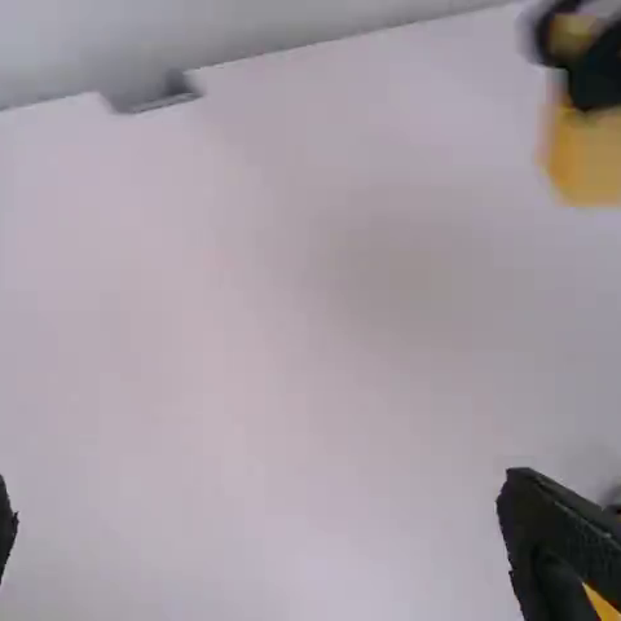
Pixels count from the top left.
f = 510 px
**Could you tell me the side and height adjustment to line the gripper up with the held yellow block located at (597, 158) in mm?**
Slide 99 mm to the right and 50 mm up.

**Estimate how much forward motion is left before the fingertips come level with the held yellow block located at (597, 158). Measure in mm.**
80 mm from the fingertips.

